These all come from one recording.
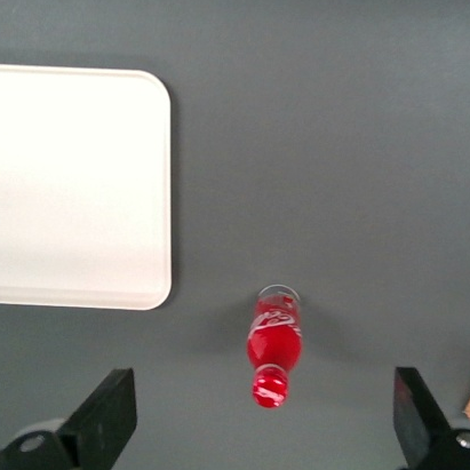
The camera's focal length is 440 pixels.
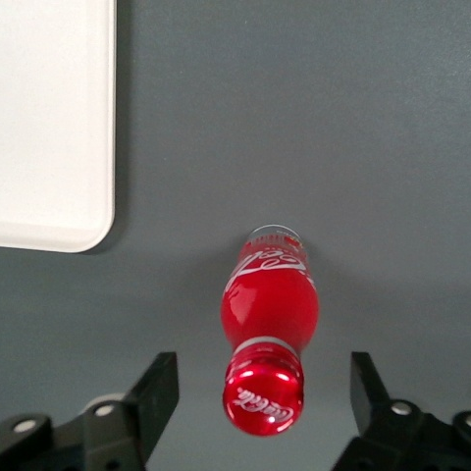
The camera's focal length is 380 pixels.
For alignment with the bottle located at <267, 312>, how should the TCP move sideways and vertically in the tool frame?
0.3 cm right, 1.8 cm up
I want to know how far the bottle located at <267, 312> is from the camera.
16.5 cm
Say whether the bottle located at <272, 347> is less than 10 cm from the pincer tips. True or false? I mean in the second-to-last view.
false
